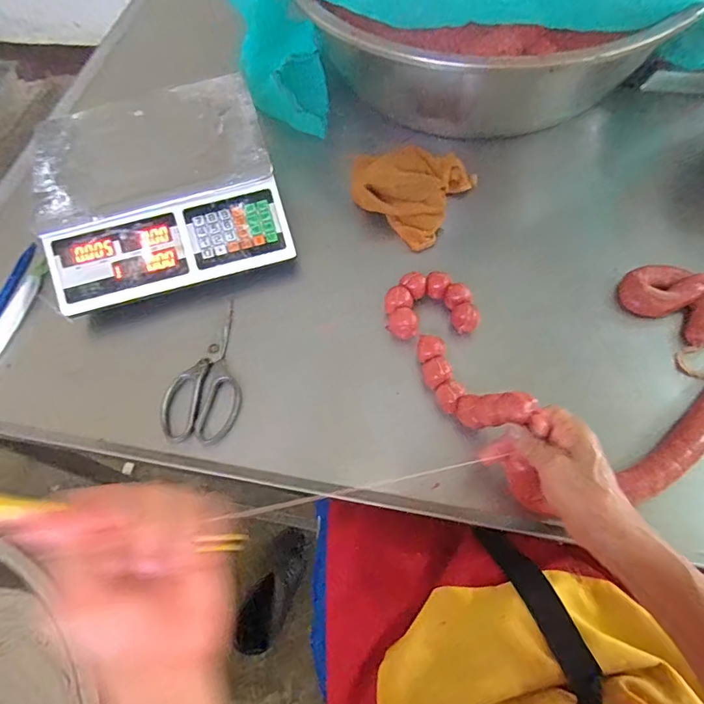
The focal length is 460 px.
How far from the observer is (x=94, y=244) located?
616 millimetres

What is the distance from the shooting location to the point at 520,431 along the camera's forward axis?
43.0cm

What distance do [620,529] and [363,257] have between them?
0.51 metres

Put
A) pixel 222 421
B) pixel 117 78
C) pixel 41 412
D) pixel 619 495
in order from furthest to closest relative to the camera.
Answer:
pixel 117 78 → pixel 41 412 → pixel 222 421 → pixel 619 495

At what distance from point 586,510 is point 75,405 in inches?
26.04

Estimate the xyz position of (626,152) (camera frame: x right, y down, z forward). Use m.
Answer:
(0.463, -0.337, 0.780)

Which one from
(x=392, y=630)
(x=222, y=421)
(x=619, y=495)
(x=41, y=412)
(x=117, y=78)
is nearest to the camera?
(x=619, y=495)

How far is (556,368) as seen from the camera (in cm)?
65.8

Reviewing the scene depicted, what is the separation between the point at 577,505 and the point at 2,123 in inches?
104.36

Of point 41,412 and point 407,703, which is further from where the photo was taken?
point 41,412

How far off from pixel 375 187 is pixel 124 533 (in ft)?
1.76

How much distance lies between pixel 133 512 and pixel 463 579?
14.72 inches

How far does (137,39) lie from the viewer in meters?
0.97

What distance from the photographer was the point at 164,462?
529 mm

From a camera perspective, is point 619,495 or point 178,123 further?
point 178,123

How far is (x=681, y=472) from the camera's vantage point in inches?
18.74

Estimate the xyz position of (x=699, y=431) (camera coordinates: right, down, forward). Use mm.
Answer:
(369, 85, 491)

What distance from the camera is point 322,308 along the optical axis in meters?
0.68

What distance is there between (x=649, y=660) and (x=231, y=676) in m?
0.95

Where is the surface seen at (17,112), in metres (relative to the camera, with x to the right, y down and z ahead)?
(-1.523, -1.088, 2.101)

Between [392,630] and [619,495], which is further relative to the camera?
[392,630]

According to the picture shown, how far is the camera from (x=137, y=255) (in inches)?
24.43

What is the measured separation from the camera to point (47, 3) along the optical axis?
1.97 m
